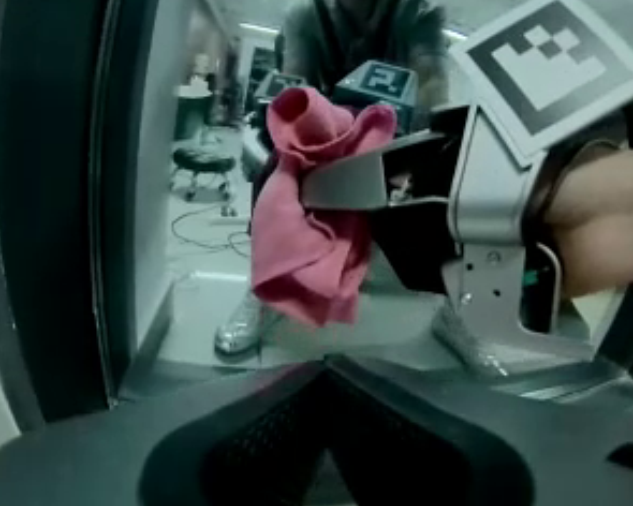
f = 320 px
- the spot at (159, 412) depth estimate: 72 mm
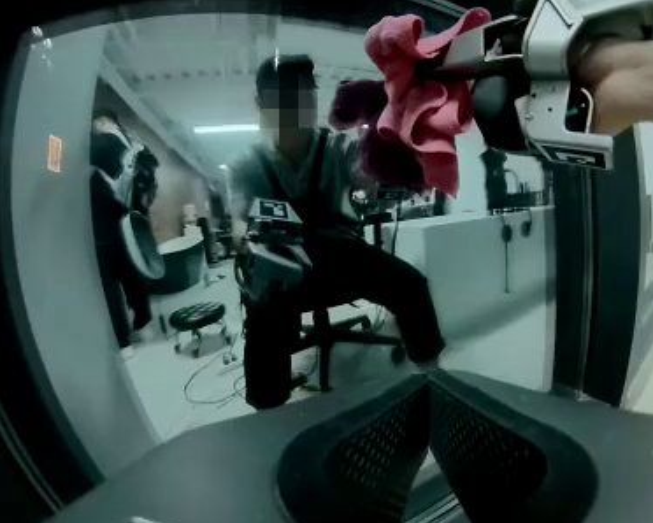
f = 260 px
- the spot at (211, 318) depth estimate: 1503 mm
